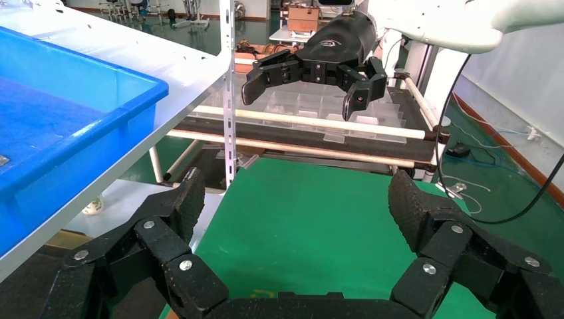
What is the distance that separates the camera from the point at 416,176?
1.072 meters

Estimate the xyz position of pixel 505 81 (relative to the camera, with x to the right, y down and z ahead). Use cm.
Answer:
(228.4, -83.6, 293.1)

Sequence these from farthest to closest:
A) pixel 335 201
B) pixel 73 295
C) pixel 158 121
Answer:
1. pixel 335 201
2. pixel 158 121
3. pixel 73 295

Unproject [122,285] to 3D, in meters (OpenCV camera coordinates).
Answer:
(-0.056, 0.043, 0.101)

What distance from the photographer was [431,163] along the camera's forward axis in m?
0.986

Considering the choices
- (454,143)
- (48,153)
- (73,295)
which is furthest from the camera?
(454,143)

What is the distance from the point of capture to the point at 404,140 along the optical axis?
102.6 centimetres

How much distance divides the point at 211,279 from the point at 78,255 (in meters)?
0.047

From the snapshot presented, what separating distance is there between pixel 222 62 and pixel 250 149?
1.889ft

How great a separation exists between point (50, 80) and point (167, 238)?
1.366 feet

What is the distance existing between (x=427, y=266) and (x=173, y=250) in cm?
8.0

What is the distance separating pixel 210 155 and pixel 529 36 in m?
3.136

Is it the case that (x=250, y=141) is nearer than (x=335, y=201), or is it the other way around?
(x=335, y=201)

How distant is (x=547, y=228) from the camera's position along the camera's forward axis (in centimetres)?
199.2

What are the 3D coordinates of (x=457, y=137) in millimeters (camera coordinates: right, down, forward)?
(1822, -263, 2998)

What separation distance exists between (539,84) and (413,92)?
208.6 cm

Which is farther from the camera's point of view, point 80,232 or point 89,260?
point 80,232

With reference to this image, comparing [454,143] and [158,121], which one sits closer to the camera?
[158,121]

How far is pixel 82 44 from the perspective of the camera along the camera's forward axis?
58.6 cm

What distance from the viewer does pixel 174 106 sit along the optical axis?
448 millimetres

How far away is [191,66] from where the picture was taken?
0.616 meters

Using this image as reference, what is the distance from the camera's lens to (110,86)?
367 millimetres

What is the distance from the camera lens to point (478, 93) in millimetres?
3330
